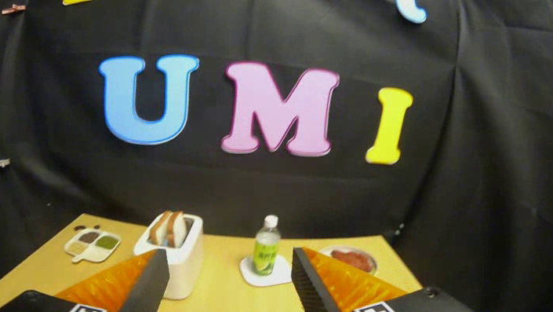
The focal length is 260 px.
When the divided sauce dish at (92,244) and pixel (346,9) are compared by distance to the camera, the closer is the divided sauce dish at (92,244).
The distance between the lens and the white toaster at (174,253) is 47.4 cm.
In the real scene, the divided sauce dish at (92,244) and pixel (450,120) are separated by 139.1 cm, point to point.
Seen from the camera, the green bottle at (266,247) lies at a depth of 59.3 cm.
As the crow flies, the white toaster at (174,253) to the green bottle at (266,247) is 22.3 cm.
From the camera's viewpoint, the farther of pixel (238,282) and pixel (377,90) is pixel (377,90).
